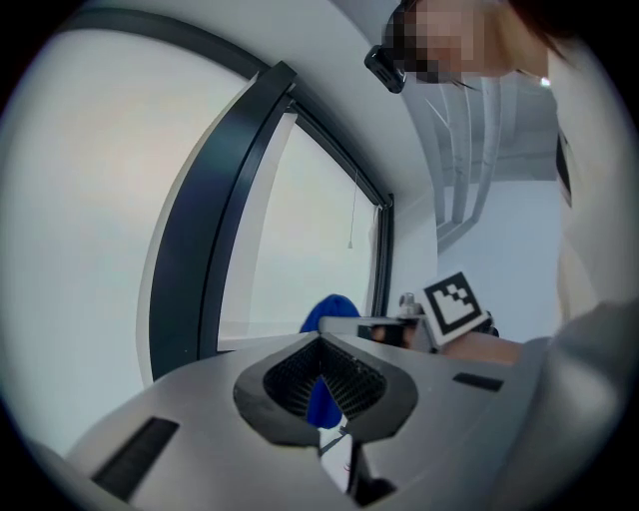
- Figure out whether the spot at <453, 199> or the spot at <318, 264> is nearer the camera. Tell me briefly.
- The spot at <318, 264>.
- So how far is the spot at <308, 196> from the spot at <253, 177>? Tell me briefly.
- Looks like 250 mm.
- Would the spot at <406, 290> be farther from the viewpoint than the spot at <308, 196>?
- Yes.
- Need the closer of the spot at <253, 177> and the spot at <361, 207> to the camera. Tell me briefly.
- The spot at <253, 177>.
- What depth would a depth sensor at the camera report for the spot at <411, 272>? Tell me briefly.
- 759 mm, roughly.
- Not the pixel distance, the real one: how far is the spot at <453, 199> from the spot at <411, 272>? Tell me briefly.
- Around 1024 mm, point to point.
